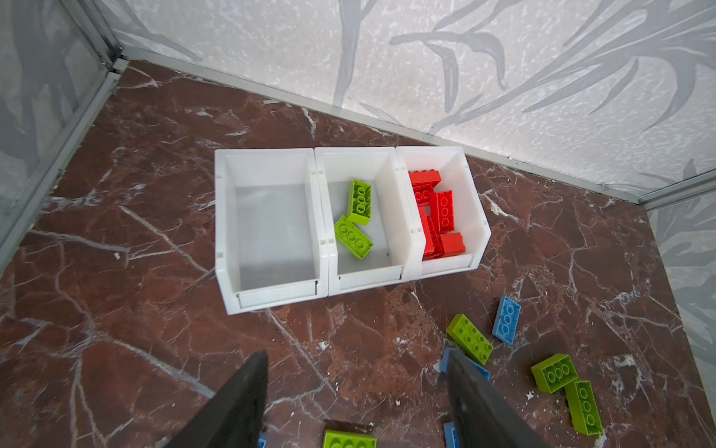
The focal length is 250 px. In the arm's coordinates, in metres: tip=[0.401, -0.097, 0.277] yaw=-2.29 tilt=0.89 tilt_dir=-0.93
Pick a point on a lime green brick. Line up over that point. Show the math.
Lime green brick: at (359, 195)
Going straight down, the gripper lands at: (303, 345)
Gap right in the image ~ 0.069 m
Gap up in the image ~ 0.200 m
Image right, in the arm's axes = (cos(yaw), sin(yaw)) = (cos(-2.29), sin(-2.29)) = (-0.659, -0.752)
Image up, in the arm's axes = (-sin(yaw), cos(yaw)) = (0.752, -0.659)
Move = gap right * image right + gap up * image up = 0.069 * (-0.659, -0.752) + 0.200 * (0.752, -0.659) = (0.105, -0.184) m
New position = tip + move = (0.401, -0.097) + (0.105, -0.184) = (0.506, -0.281) m
Length of the move = sqrt(0.105**2 + (-0.184)**2) = 0.212 m
Already lined up (within 0.02 m)? 0.212 >= 0.02, so no
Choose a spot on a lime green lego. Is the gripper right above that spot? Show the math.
Lime green lego: at (463, 332)
Going straight down, the gripper lands at: (303, 345)
Gap right in the image ~ 0.231 m
Gap up in the image ~ 0.014 m
Image right, in the arm's axes = (cos(yaw), sin(yaw)) = (cos(-2.29), sin(-2.29)) = (-0.659, -0.752)
Image up, in the arm's axes = (-sin(yaw), cos(yaw)) = (0.752, -0.659)
Move = gap right * image right + gap up * image up = 0.231 * (-0.659, -0.752) + 0.014 * (0.752, -0.659) = (-0.142, -0.183) m
New position = tip + move = (0.401, -0.097) + (-0.142, -0.183) = (0.259, -0.280) m
Length of the move = sqrt((-0.142)**2 + (-0.183)**2) = 0.232 m
Lined up (within 0.02 m)? 0.232 >= 0.02, so no
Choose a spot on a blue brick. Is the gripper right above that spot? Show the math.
Blue brick: at (508, 311)
Going straight down, the gripper lands at: (303, 345)
Gap right in the image ~ 0.330 m
Gap up in the image ~ 0.043 m
Image right, in the arm's axes = (cos(yaw), sin(yaw)) = (cos(-2.29), sin(-2.29)) = (-0.659, -0.752)
Image up, in the arm's axes = (-sin(yaw), cos(yaw)) = (0.752, -0.659)
Move = gap right * image right + gap up * image up = 0.330 * (-0.659, -0.752) + 0.043 * (0.752, -0.659) = (-0.185, -0.276) m
New position = tip + move = (0.401, -0.097) + (-0.185, -0.276) = (0.216, -0.373) m
Length of the move = sqrt((-0.185)**2 + (-0.276)**2) = 0.332 m
Lined up (within 0.02 m)? 0.332 >= 0.02, so no
